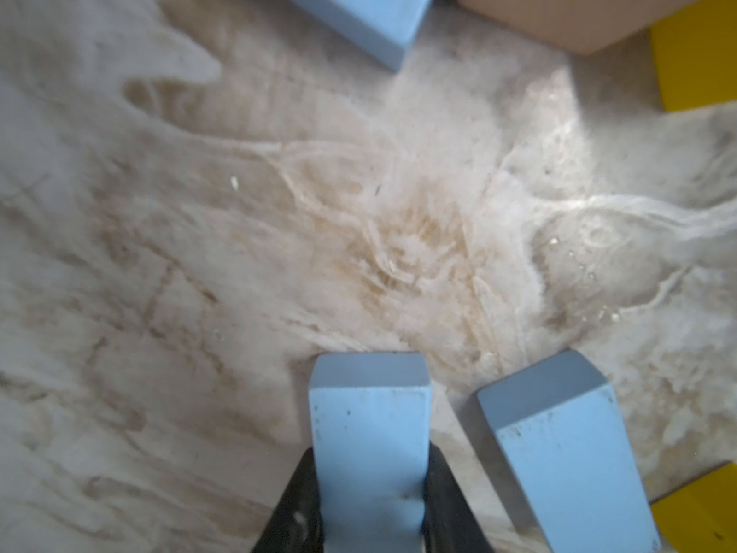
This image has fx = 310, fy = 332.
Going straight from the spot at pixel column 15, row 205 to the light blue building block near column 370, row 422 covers 10 cm.
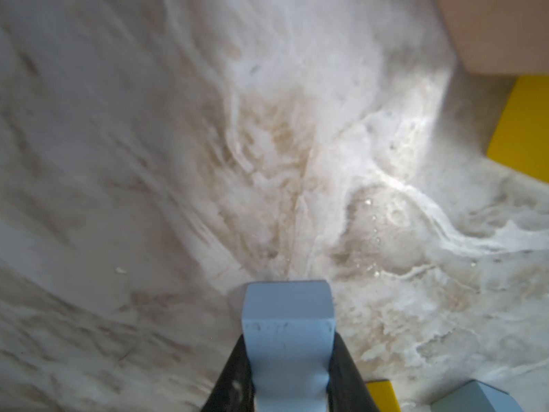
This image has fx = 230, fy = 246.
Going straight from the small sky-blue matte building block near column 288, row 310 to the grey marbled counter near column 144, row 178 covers 6 cm.
